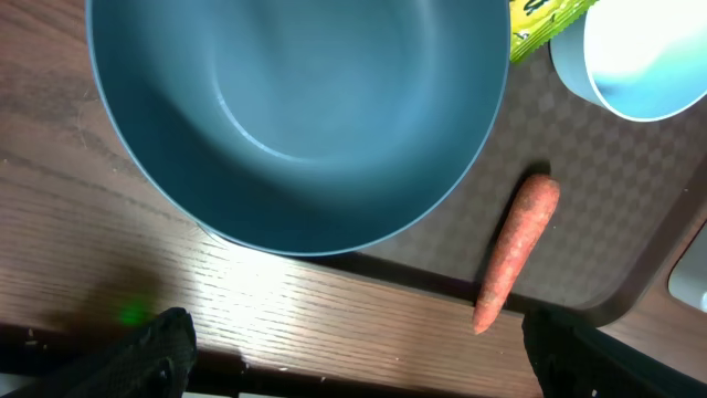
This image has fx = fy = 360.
Suppose you trimmed away the left half of the picture. Would most of the yellow-green snack packet near (541, 17) remain? Answer: Yes
Swinging the camera left or right: which one points it more at the carrot? Answer: Right
Moving sideways at a steady speed, the carrot would exit the picture slowest by heading which way, left or right? Answer: Left
